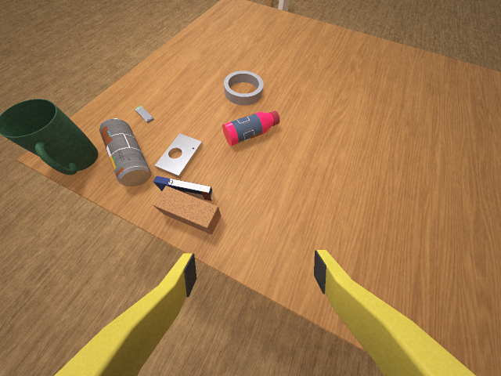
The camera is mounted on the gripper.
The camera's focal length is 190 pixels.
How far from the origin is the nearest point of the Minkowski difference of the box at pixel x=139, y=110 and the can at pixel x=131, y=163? 0.039 m
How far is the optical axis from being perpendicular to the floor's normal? 64 degrees
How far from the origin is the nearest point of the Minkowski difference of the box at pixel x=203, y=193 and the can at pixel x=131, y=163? 0.023 m
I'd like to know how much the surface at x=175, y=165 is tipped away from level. 0 degrees
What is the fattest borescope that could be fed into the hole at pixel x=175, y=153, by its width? 0.027 m
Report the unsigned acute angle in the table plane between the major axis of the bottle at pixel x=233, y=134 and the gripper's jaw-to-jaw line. 26 degrees
